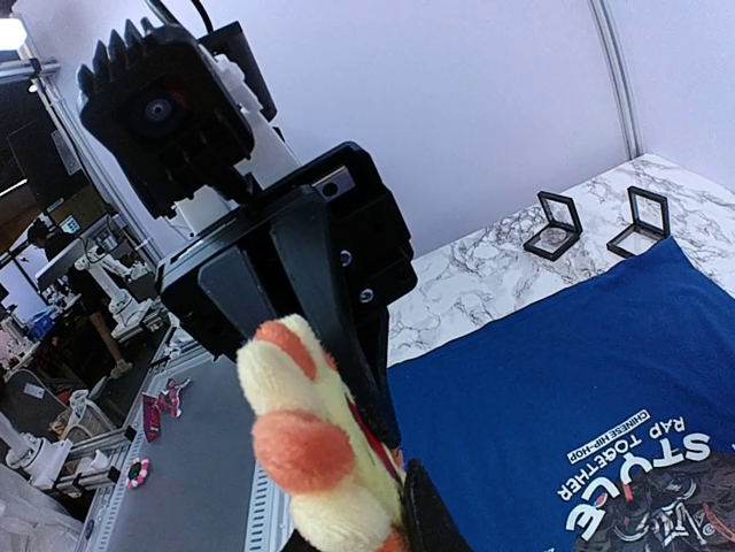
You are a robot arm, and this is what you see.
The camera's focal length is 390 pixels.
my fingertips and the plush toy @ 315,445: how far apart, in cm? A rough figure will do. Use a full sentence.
The gap from the gripper tips to the plush toy @ 315,445 is around 5cm.
